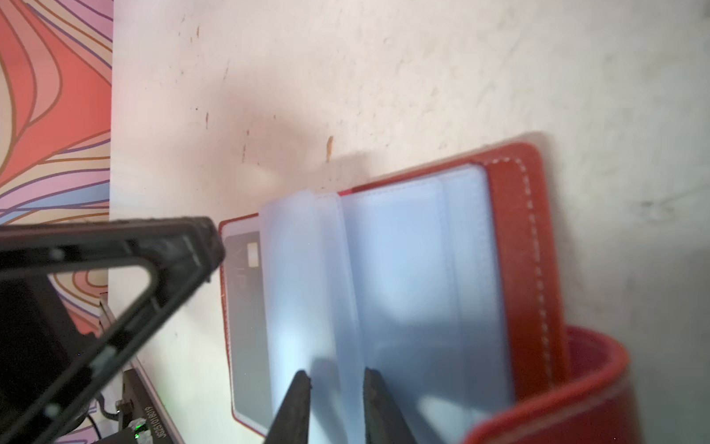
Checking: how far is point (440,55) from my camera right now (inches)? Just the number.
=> 3.5
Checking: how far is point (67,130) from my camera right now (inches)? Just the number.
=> 15.8
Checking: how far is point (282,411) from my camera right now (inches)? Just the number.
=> 2.9
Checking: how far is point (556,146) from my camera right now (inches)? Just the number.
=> 2.9
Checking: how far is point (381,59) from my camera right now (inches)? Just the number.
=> 4.0
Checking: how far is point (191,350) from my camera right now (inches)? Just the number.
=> 8.5
